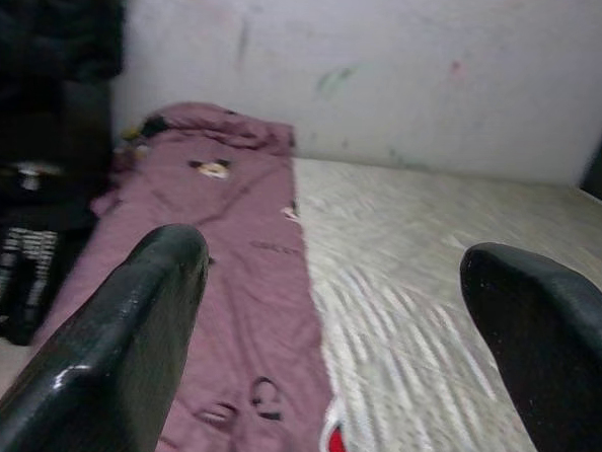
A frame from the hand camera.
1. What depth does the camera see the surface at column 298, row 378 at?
About 56 centimetres.
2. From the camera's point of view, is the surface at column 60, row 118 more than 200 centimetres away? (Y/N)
N.
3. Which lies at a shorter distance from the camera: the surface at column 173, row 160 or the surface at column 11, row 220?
The surface at column 11, row 220.
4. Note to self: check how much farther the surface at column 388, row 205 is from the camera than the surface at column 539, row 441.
About 113 centimetres.
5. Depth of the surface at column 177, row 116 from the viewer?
About 129 centimetres.
